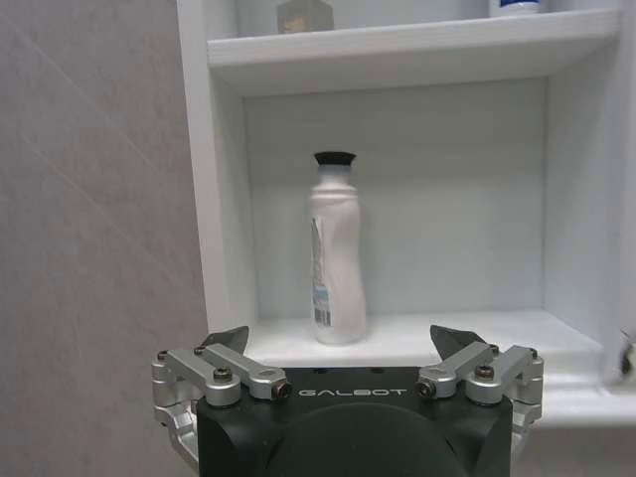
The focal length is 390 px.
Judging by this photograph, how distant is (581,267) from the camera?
11.58 inches

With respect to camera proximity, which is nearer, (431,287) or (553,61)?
(553,61)

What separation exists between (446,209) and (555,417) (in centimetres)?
18.3

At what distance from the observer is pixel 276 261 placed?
14.61 inches

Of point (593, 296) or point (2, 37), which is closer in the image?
point (593, 296)

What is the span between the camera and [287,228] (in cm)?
36.7

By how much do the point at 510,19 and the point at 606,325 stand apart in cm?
21.3

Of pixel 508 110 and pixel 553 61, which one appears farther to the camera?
pixel 508 110

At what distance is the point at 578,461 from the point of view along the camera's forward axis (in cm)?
38.7

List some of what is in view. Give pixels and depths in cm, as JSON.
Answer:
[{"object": "black cap", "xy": [335, 158], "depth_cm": 29.3}]

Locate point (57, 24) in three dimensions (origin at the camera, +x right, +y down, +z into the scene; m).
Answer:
(-0.246, -0.205, 0.362)

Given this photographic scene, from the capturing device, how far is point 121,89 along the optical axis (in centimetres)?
36.7

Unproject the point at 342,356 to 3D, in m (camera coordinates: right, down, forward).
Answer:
(0.016, 0.083, 0.287)

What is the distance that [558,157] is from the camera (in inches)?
12.66

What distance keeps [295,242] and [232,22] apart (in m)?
0.196

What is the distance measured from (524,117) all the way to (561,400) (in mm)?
232

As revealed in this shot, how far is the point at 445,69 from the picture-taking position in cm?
29.6

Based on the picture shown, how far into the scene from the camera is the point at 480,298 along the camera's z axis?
0.367 m
